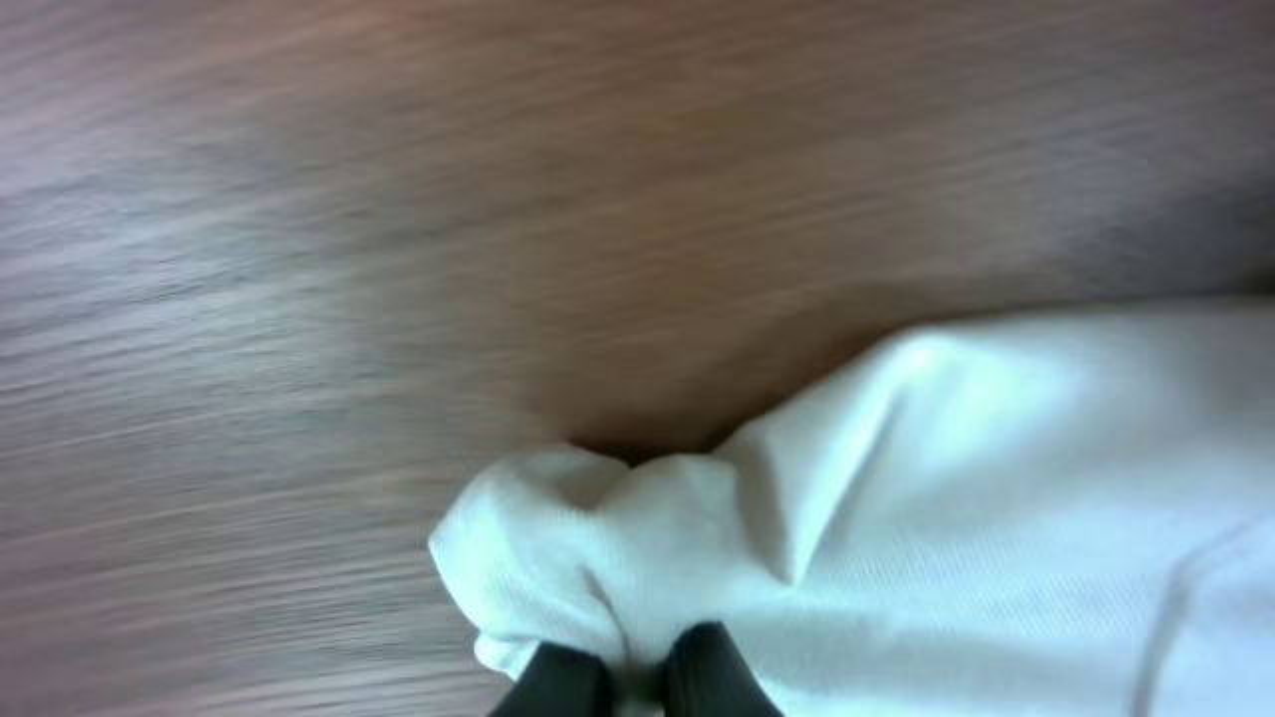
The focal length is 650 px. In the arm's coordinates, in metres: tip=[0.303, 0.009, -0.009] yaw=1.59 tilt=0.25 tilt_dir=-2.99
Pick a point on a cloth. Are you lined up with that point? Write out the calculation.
Cloth: at (967, 540)
Going straight down, the gripper lands at: (630, 593)
Gap right in the image ≈ 0.048 m
Gap up in the image ≈ 0.009 m
Image right, in the arm's axes = (cos(yaw), sin(yaw)) = (cos(1.59), sin(1.59)) = (-0.019, 1.000)
Image up, in the arm's axes = (-sin(yaw), cos(yaw)) = (-1.000, -0.019)
Move = gap right · image right + gap up · image up = 0.048 · (-0.019, 1.000) + 0.009 · (-1.000, -0.019) = (-0.010, 0.048) m
Target = tip + move = (0.303, 0.009) + (-0.010, 0.048) = (0.293, 0.057) m
Length of the move = √((-0.010)² + 0.048²) = 0.049 m
Lined up (within 0.02 m)? 0.049 ≥ 0.02, so no
